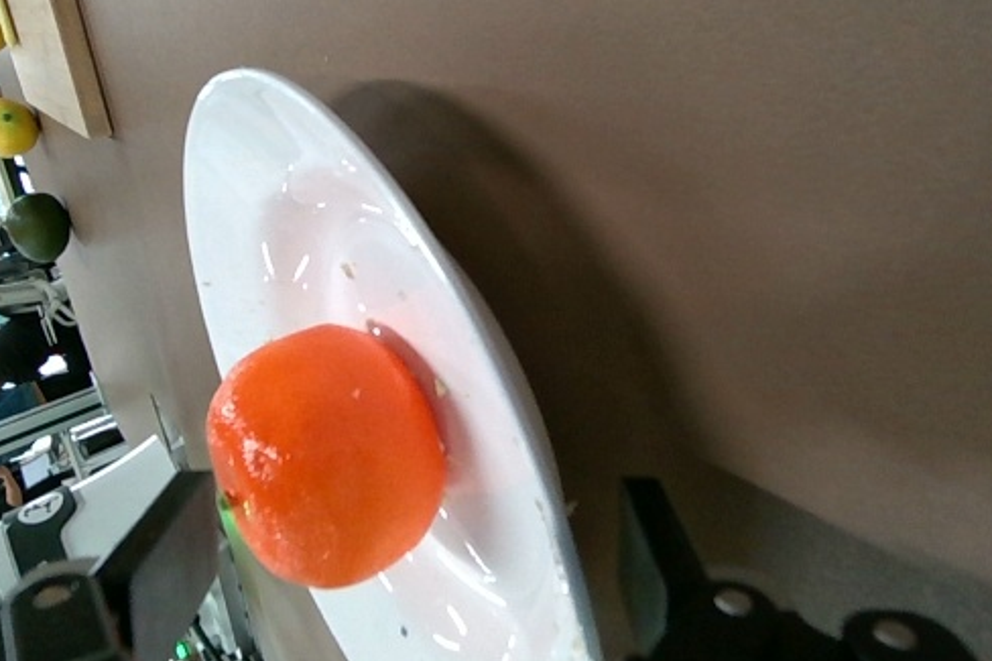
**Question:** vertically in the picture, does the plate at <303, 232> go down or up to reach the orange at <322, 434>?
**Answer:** down

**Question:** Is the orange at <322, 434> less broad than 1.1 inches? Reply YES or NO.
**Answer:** NO

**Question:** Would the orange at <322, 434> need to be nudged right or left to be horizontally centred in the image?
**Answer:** right

